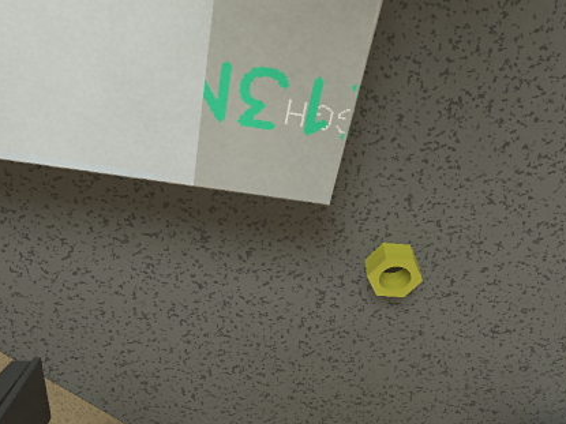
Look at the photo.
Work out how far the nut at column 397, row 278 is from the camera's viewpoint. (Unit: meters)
0.172 meters.
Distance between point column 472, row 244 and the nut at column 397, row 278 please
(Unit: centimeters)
2.2 centimeters.
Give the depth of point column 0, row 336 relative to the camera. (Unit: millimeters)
189 millimeters.
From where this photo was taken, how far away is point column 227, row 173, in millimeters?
123 millimeters.
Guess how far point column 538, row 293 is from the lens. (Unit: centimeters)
17.9 centimeters.
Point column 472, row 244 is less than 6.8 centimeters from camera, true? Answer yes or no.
No.
